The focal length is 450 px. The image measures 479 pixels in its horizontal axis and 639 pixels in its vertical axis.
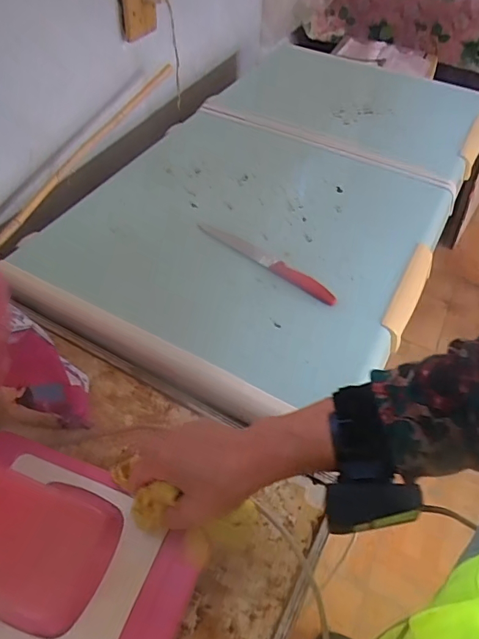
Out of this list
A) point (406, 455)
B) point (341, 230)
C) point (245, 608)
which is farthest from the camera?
point (341, 230)

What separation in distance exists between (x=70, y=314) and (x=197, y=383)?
19.0 centimetres

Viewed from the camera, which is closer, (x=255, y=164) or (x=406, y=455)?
(x=406, y=455)

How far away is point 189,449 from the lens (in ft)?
1.186

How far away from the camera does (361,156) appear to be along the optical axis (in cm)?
83.5

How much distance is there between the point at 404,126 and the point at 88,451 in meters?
1.217

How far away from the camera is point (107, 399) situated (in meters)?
0.532

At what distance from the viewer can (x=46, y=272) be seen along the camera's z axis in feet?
2.204

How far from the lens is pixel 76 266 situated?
0.673 meters

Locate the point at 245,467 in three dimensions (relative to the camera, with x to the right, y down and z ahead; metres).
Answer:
(0.005, 0.114, 0.348)

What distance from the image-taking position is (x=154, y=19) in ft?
2.612

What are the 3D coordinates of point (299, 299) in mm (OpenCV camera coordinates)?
(80, -27, 602)

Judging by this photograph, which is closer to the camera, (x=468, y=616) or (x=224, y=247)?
(x=468, y=616)

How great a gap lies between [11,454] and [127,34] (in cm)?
72.8

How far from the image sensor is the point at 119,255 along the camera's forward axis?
664mm

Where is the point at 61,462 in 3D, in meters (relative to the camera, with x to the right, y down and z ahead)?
(-0.172, 0.138, 0.434)

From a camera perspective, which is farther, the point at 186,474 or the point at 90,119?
the point at 90,119

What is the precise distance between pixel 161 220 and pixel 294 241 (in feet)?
0.667

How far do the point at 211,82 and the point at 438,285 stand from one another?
1.251 metres

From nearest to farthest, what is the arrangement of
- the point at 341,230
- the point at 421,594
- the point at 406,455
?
the point at 406,455 → the point at 341,230 → the point at 421,594

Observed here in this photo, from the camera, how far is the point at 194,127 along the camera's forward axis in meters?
0.884

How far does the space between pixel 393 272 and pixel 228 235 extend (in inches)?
9.73

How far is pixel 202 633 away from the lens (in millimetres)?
396
